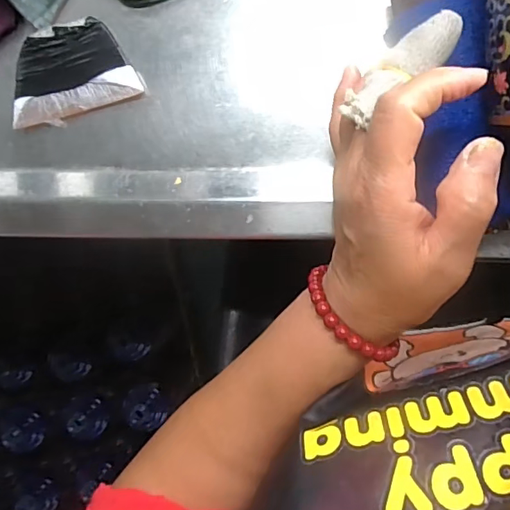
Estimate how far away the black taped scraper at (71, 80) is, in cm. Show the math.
Edges: (13, 127), (141, 78)
Actual size ≈ 8.9 cm
Apparent size = √((141 − 13)² + (127 − 78)²) = 137 px
Focal length ≈ 480 px
Depth = focal length × actual size / apparent size = 480 × 8.9 / 137 = 31.2 cm
